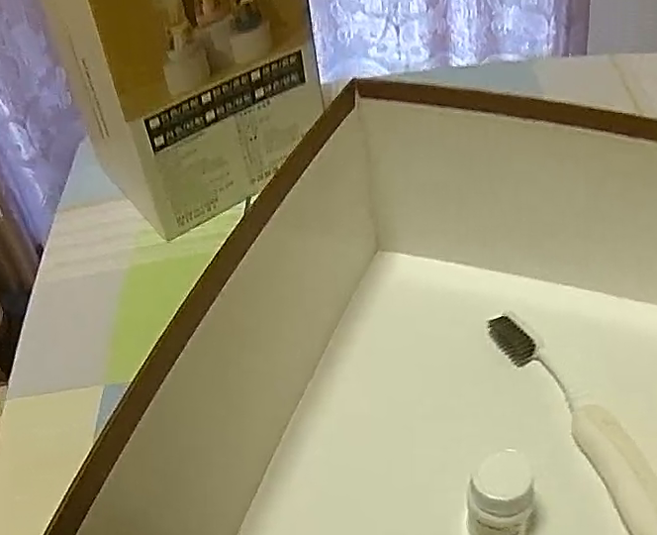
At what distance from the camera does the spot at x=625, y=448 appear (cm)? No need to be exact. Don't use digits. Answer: Thirty-one centimetres.
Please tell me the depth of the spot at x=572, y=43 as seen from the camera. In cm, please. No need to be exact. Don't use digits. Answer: One hundred forty-two centimetres.
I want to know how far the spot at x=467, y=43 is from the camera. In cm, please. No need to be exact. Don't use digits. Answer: One hundred forty-five centimetres.
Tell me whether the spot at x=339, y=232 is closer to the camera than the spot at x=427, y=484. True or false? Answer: False.
